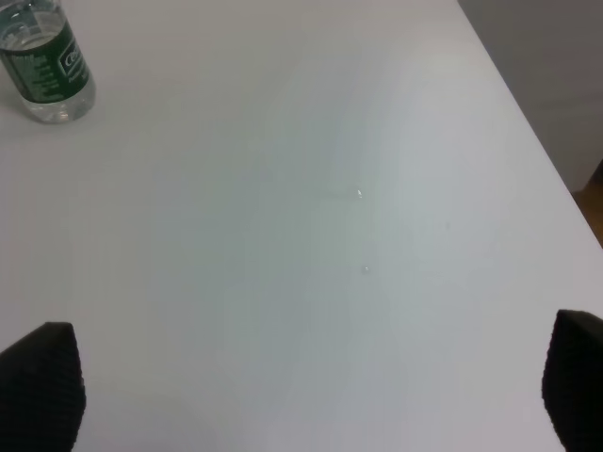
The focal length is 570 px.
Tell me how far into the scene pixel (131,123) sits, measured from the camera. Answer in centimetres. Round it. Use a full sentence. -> Pixel (131,123) sits 48 cm from the camera.
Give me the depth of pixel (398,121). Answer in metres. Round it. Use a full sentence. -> Pixel (398,121) is at a depth of 0.49 m.
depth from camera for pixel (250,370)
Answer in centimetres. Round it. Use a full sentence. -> The distance between the lens and pixel (250,370) is 35 cm.
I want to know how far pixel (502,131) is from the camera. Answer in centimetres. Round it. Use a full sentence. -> The camera sees pixel (502,131) at a depth of 49 cm.
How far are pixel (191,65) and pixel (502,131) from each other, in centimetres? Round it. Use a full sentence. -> The Euclidean distance from pixel (191,65) to pixel (502,131) measures 28 cm.
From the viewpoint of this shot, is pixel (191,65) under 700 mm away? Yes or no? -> Yes
